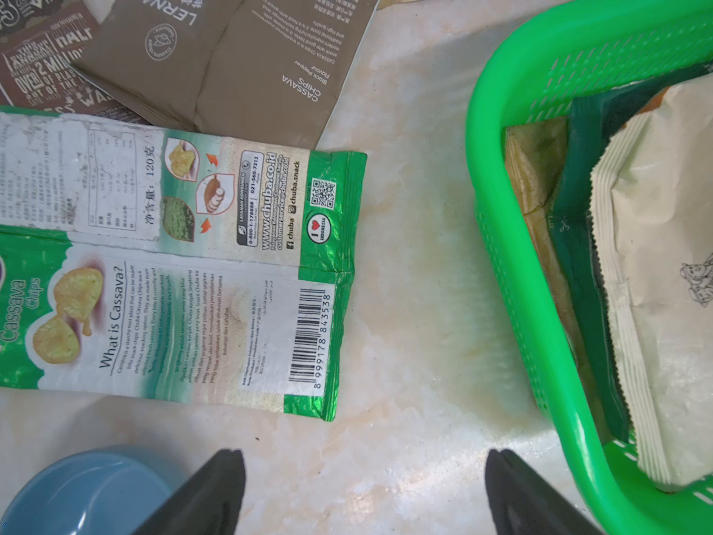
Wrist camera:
### I need to line up with the green basket at x=518, y=235. How far sideways? Don't use digits.
three inches to the right

### Need the left-right offset of the blue bowl at x=92, y=492 wrt the fingertips. Don't use digits.
seven inches to the left

### how much left or right till im lined up with the olive-brown bag at x=218, y=61
Don't use digits.
four inches to the left

### Along the viewing direction, how far away is the green Chuba bag at x=137, y=262? Don't use digits.
eight inches

### What's the forward offset of the green basket at x=518, y=235 from the fingertips along the tool axis? Don't use digits.
three inches

### How far does the arm still need to advance before the fingertips are even with the olive-brown bag at x=218, y=61? Don't use digits.
eight inches

### Tell me whether the green Chuba bag at x=137, y=262 sits left of the fingers.
yes

